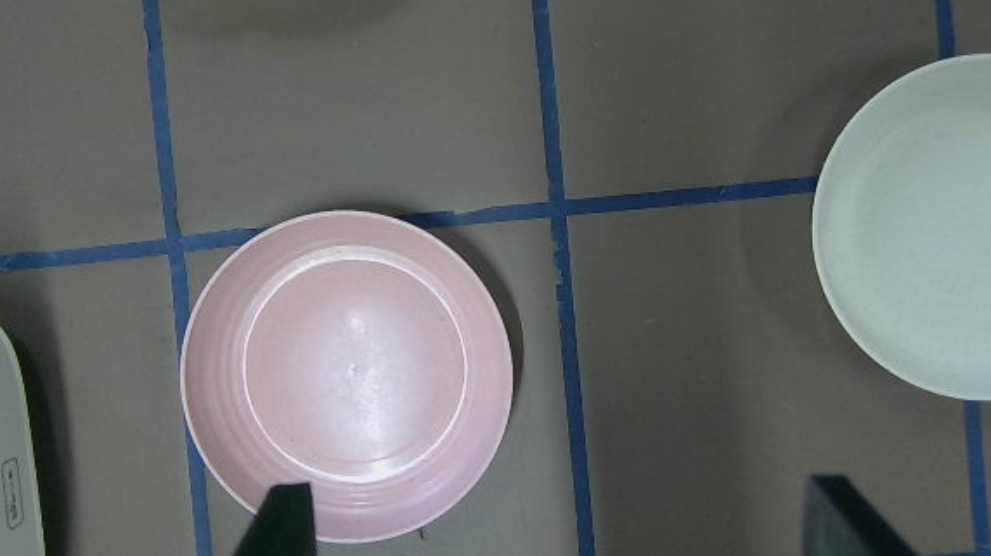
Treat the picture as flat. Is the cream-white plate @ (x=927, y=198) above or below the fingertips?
above
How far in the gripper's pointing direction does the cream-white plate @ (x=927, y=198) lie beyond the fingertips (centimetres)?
around 33.1 centimetres
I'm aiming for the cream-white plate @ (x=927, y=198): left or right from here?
right
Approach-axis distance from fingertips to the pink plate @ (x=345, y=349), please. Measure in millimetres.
around 339 millimetres
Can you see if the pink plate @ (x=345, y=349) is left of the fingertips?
yes
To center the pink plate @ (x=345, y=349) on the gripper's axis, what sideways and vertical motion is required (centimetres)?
left by 10.7 centimetres / down by 6.9 centimetres
